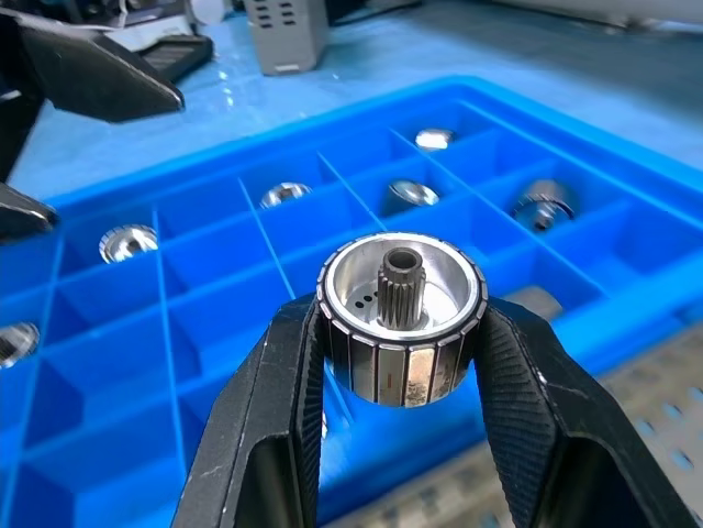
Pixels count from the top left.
Along the viewing direction, how far away is the shiny metal roller seen at (403, 297) in metres?
The shiny metal roller seen at (403, 297) sits about 0.083 meters away.

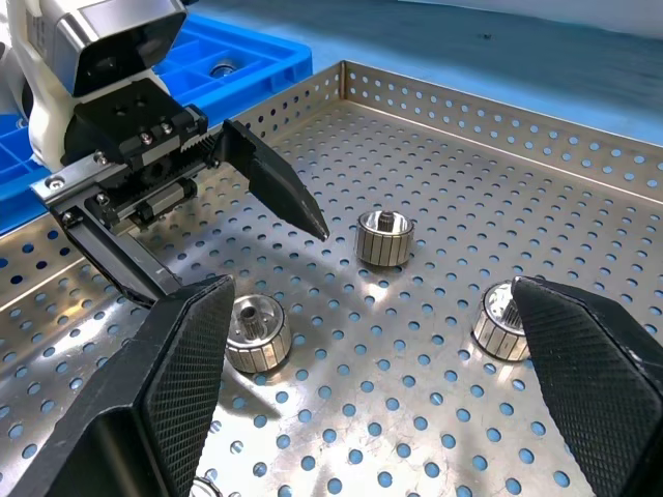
Along the viewing direction, how far away is the metal roller seen at (385, 233) in metres?
The metal roller seen at (385, 233) sits about 0.237 meters away.

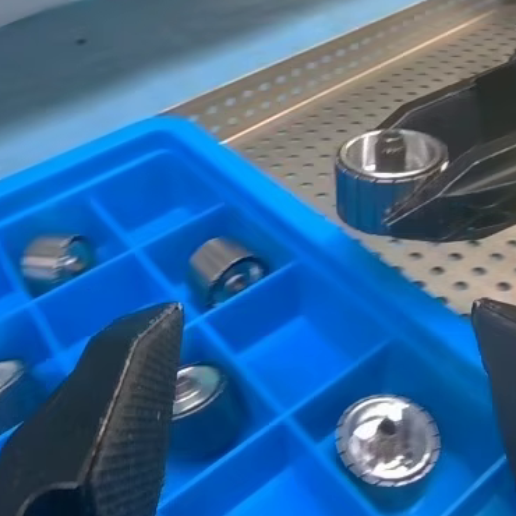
Along the viewing direction, how far away is the shiny metal roller seen at (382, 165) in metres?
The shiny metal roller seen at (382, 165) sits about 0.167 meters away.

